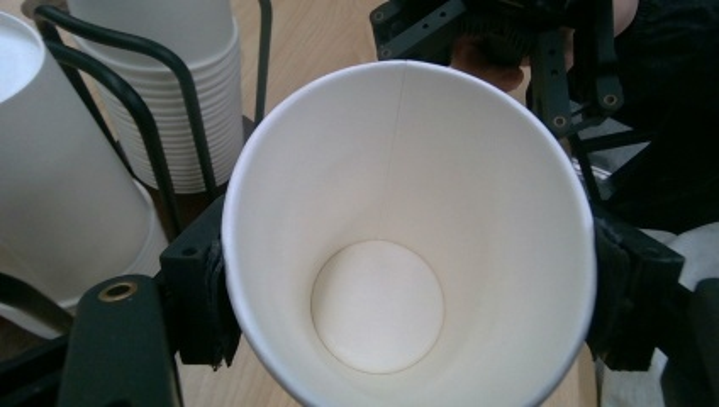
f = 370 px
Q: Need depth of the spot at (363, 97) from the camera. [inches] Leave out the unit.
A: 3.4
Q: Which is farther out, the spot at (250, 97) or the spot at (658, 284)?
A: spot at (250, 97)
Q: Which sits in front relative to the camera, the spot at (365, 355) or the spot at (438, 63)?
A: spot at (365, 355)
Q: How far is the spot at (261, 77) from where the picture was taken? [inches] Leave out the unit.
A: 9.4
